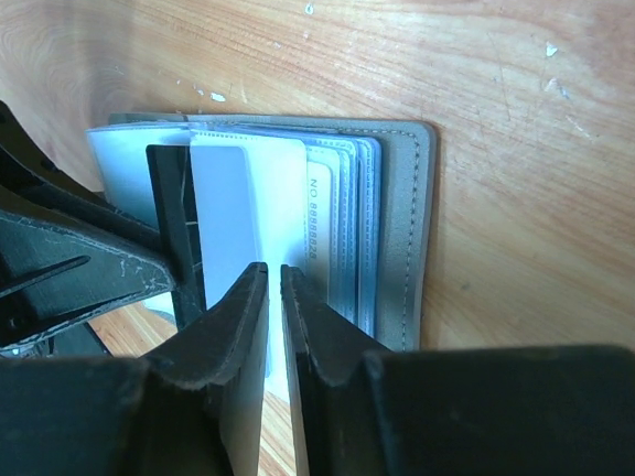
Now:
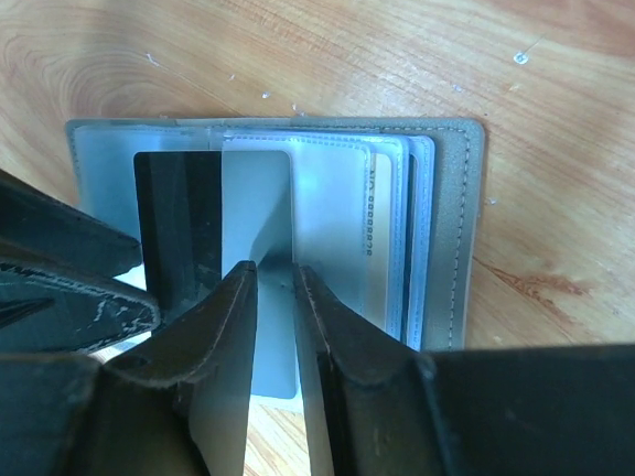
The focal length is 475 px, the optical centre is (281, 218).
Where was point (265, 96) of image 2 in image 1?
[179, 81]
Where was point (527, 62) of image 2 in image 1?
[315, 10]
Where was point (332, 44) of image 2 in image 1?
[207, 29]
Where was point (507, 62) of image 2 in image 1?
[303, 13]
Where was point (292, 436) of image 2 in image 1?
hidden
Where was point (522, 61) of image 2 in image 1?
[311, 10]
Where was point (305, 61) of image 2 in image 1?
[195, 47]
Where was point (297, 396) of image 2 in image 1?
hidden
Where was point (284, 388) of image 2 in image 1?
hidden
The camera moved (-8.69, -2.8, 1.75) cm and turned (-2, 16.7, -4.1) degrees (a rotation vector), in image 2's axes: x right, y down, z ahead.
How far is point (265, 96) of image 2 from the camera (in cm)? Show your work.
In image 1: (179, 81)
Lens distortion: small
Without the rotation = (179, 81) rotated by (2, -16.7, 4.1) degrees = (30, 33)
Parallax in x = 30 − 265 = -235 px
Pixels from centre = 30 − 281 = -251 px
Depth = (focal length × move right − pixels from centre × move ahead) / parallax = (475 × (-8.69) − (-251) × 1.75) / (-235) = (-4127.75 − (-439.25)) / (-235) = -3688.5 / (-235) = 15.7 cm
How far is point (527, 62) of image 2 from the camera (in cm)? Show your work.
In image 1: (315, 10)
Lens distortion: small
Without the rotation = (315, 10) rotated by (2, -16.7, 4.1) degrees = (190, -16)
Parallax in x = 190 − 527 = -337 px
Pixels from centre = 190 − 281 = -91 px
Depth = (focal length × move right − pixels from centre × move ahead) / parallax = (475 × (-8.69) − (-91) × 1.75) / (-337) = (-4127.75 − (-159.25)) / (-337) = -3968.5 / (-337) = 11.8 cm
